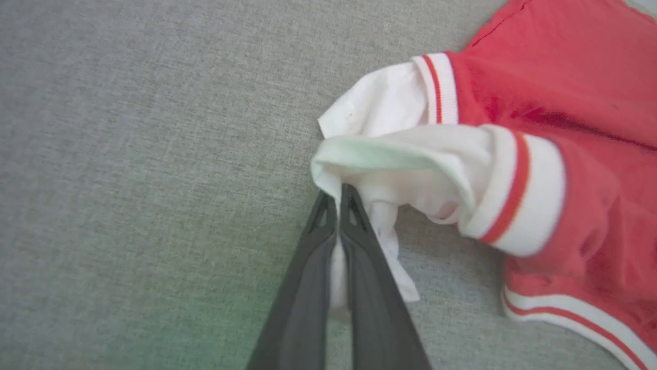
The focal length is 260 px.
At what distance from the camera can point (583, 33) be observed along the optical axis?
6.39 inches

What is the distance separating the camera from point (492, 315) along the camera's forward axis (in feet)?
0.382

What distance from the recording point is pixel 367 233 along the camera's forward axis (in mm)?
79

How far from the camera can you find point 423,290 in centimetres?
11.3

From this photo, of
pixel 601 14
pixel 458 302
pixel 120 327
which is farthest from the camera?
pixel 601 14

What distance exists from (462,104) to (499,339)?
10.8 centimetres

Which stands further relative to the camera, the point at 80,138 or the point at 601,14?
the point at 601,14

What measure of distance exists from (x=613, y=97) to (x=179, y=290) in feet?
0.849

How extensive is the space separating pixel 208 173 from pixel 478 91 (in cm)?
13.1

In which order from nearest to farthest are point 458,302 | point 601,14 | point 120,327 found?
1. point 120,327
2. point 458,302
3. point 601,14

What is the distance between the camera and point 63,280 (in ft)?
0.296

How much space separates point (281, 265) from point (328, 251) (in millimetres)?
37

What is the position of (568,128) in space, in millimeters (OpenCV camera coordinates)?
(126, -30, 129)

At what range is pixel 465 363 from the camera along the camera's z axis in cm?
11.1

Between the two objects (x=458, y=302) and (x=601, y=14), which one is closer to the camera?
(x=458, y=302)

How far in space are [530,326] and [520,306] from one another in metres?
0.018

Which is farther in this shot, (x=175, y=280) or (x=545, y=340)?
(x=545, y=340)

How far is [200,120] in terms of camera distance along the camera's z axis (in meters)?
0.110

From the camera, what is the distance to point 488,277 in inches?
4.71

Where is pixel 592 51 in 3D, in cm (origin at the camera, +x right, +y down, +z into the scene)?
(17.7, -8.9, 15.9)

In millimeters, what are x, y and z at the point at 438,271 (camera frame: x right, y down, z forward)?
(49, 38, 115)

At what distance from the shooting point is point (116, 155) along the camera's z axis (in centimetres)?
10.1

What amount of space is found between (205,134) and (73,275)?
0.231ft
